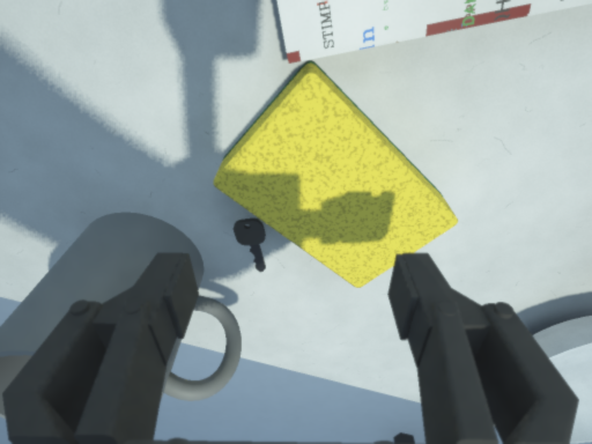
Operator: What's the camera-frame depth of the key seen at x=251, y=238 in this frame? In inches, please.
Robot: 8.5 inches
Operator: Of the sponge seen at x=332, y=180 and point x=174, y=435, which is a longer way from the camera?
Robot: point x=174, y=435
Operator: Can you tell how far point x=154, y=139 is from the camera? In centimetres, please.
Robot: 18.0 centimetres
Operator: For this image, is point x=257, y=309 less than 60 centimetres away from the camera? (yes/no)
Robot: yes
